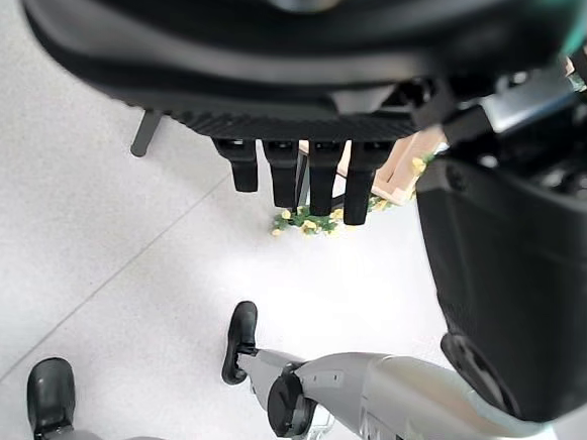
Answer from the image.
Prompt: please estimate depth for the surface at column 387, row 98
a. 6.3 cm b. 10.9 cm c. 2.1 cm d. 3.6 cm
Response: a.

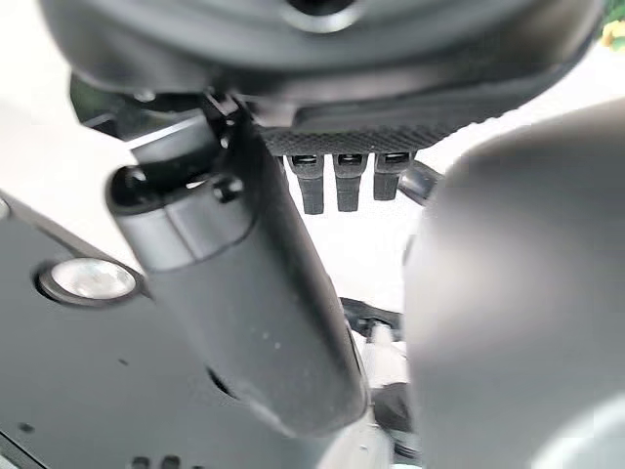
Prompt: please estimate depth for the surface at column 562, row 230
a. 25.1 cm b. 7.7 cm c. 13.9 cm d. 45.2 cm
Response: b.

